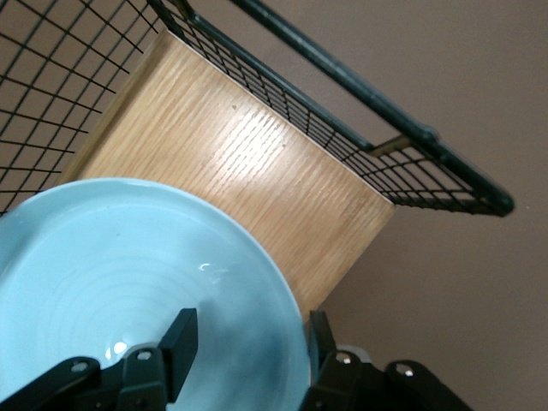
the plate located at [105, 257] lateral position vs fingertips:
left by 78 millimeters
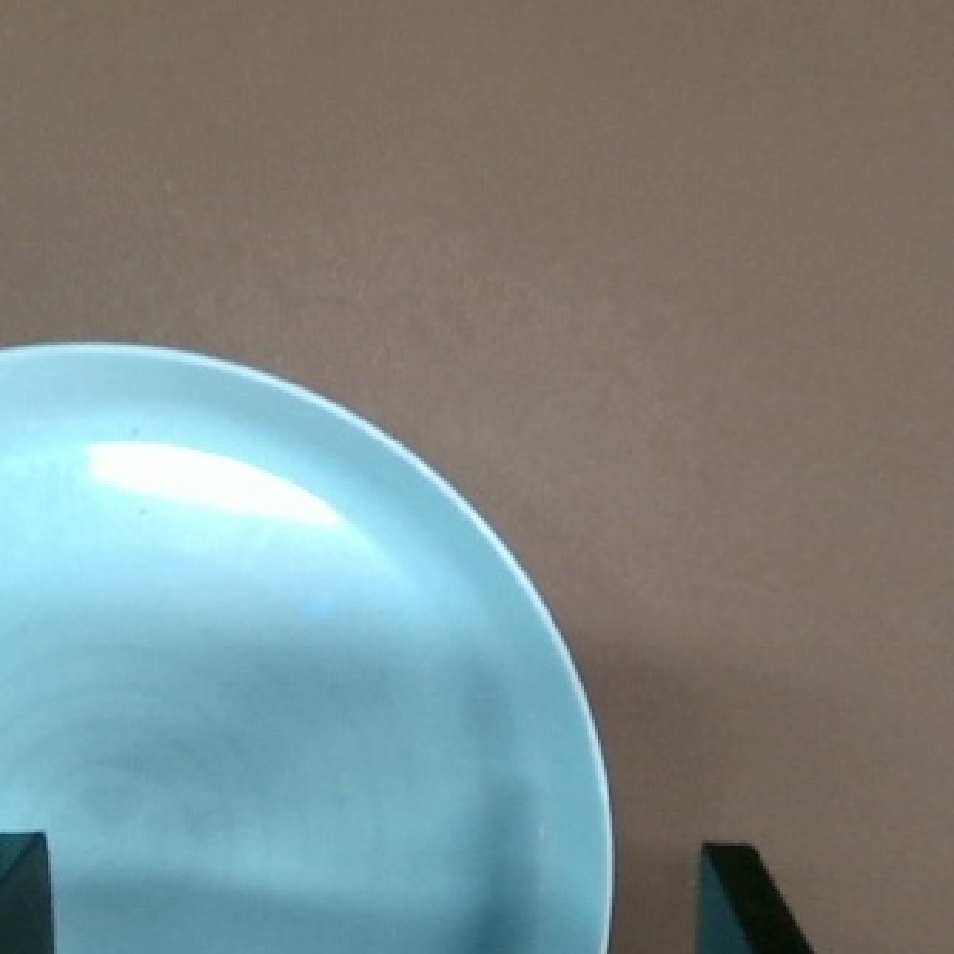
the plate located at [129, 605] lateral position vs fingertips:
left by 51 millimeters
